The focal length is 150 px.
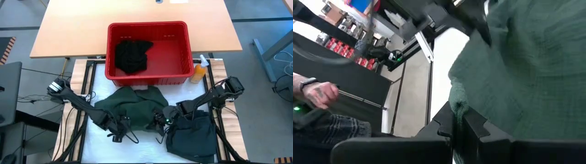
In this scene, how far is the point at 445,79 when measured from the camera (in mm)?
395

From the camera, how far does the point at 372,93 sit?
2443 mm

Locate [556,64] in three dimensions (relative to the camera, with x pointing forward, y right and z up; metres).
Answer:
(0.200, 0.158, 0.026)

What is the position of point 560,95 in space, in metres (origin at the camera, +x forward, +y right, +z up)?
(0.182, 0.149, -0.016)

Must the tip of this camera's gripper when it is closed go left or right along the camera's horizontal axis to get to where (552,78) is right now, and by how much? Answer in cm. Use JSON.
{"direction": "right", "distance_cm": 13.8}

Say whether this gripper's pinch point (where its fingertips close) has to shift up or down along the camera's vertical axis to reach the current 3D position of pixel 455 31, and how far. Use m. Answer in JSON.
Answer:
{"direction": "up", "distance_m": 0.178}

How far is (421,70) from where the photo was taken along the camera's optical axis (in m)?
2.303

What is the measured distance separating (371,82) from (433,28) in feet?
7.510

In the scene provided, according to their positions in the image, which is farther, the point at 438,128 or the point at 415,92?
the point at 415,92

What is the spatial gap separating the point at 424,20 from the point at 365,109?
241.7cm

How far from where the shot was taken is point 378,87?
256.4 cm

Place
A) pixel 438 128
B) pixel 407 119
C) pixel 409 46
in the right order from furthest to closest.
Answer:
pixel 407 119 → pixel 409 46 → pixel 438 128

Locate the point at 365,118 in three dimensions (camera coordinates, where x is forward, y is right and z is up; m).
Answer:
(2.225, -1.146, -0.543)

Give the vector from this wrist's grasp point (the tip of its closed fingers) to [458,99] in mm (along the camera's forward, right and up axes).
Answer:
(-20, 0, 8)

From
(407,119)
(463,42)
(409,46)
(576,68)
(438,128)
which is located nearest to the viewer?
(438,128)

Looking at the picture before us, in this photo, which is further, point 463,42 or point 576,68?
point 463,42

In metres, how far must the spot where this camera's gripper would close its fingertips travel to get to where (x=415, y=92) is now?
2.043

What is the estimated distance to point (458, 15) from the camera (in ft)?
0.623

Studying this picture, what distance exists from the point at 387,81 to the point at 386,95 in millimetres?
285

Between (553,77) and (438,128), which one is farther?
(553,77)

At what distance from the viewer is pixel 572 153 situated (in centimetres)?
3.4

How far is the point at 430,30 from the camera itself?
51.9cm

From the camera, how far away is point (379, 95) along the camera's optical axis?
2.536 m

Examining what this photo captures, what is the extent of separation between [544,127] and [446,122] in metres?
0.165

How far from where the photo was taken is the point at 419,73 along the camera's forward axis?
231.3cm

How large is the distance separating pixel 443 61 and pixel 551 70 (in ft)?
0.914

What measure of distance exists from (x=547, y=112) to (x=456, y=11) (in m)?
0.171
